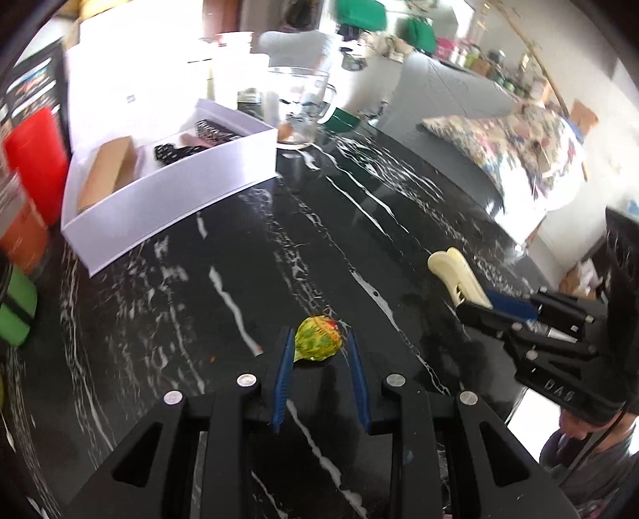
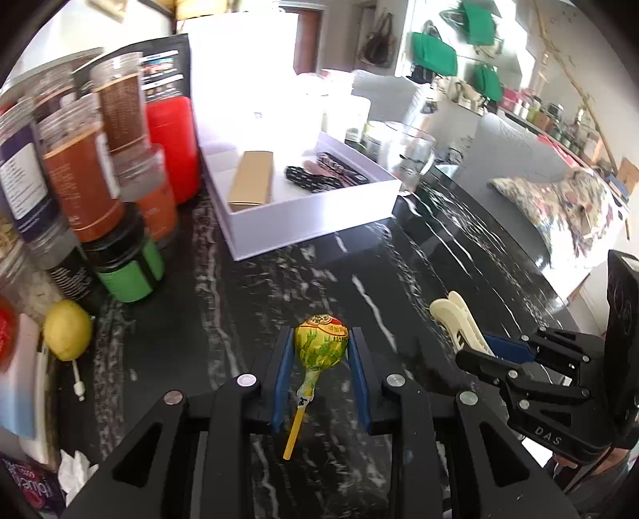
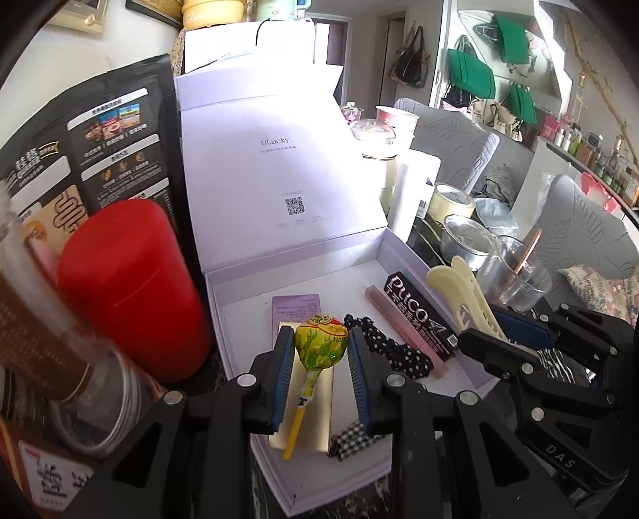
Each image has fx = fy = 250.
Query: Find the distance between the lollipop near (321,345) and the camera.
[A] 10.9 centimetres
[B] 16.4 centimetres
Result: A
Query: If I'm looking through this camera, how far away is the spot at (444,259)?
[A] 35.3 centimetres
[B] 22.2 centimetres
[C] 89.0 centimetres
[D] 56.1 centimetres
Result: A
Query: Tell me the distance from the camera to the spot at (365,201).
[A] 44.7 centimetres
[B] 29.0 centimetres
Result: B
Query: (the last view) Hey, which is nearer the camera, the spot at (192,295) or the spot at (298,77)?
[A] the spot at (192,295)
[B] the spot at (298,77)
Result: A
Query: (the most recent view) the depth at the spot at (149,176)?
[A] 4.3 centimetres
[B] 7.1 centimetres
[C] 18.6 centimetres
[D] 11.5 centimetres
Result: C
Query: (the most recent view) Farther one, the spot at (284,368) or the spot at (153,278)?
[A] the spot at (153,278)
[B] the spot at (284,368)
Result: A
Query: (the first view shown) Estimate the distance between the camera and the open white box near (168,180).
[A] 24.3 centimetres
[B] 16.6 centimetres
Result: B
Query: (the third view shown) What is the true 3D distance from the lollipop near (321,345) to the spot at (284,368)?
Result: 2.3 centimetres
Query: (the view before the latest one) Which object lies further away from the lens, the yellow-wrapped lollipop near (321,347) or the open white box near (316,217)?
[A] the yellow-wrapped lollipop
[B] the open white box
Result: B
